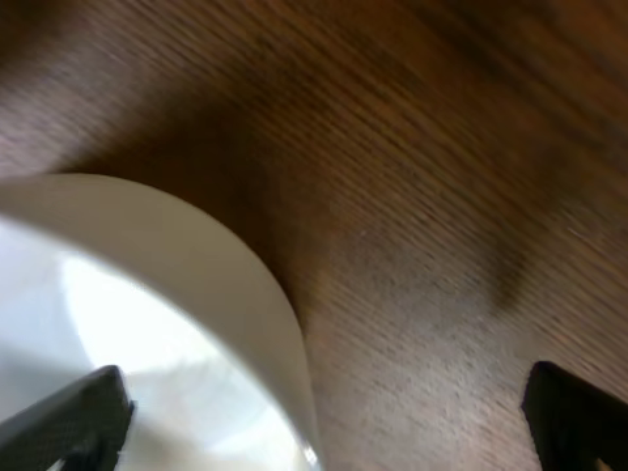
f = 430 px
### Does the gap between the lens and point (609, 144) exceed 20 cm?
No.

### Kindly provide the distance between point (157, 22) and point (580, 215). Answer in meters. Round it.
0.10 m.

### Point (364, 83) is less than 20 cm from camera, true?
Yes.

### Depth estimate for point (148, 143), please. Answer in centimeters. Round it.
10 cm.

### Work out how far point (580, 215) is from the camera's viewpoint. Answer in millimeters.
96 mm.

